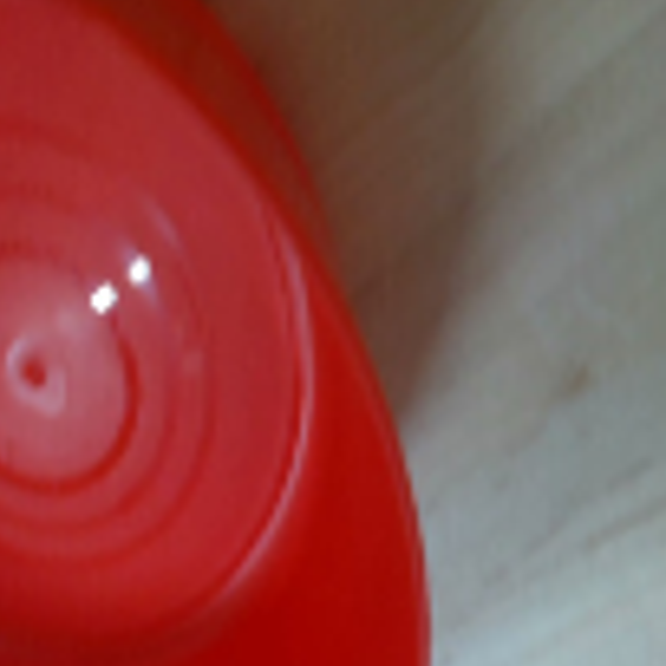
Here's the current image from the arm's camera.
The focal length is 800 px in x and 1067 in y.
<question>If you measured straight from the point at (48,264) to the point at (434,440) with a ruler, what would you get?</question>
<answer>64 millimeters.</answer>
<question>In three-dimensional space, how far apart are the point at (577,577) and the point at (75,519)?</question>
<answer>89 millimeters.</answer>
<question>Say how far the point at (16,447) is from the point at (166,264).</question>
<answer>37 millimeters.</answer>
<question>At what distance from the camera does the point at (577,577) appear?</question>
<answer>144 millimeters.</answer>
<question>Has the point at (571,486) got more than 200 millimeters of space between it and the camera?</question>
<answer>No.</answer>
